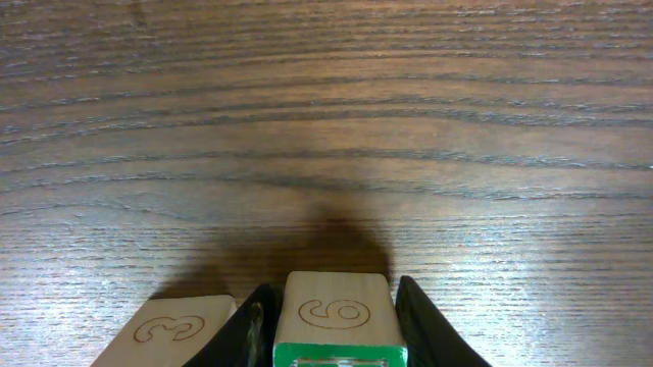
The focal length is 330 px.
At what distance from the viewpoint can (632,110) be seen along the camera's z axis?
0.088 m

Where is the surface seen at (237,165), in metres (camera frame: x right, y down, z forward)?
(-0.025, -0.005, 0.093)

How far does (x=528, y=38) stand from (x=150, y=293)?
0.130 metres

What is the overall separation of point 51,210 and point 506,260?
13.7cm

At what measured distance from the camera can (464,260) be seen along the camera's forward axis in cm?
10.0

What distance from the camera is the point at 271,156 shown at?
9.2 cm

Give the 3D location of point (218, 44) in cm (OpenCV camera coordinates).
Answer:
(-2.8, -3.6, 8.4)

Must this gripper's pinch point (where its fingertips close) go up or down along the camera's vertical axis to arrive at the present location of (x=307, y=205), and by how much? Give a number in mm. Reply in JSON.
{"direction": "up", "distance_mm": 28}

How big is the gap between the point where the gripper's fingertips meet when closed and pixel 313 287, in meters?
0.008

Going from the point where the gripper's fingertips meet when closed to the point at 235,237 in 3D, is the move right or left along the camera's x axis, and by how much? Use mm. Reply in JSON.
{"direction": "left", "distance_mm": 26}

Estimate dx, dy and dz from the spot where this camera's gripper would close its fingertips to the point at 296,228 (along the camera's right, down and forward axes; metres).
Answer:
(-0.008, -0.021, 0.003)

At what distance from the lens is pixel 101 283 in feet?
0.340

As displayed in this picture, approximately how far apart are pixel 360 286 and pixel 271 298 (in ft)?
0.080

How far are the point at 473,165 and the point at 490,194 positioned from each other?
0.010 m

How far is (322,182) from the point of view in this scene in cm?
9.4

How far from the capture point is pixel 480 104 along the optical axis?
0.088m

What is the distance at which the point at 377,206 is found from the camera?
9.6 cm

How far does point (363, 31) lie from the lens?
83mm

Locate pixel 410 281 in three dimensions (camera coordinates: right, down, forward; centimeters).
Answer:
(2.3, 2.6, 8.9)

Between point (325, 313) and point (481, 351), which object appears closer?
point (325, 313)

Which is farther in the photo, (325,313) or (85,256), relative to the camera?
(85,256)

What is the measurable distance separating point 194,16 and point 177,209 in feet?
0.172

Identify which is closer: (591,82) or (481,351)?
(591,82)

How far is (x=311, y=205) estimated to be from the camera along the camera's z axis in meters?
0.096

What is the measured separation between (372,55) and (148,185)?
0.236 feet
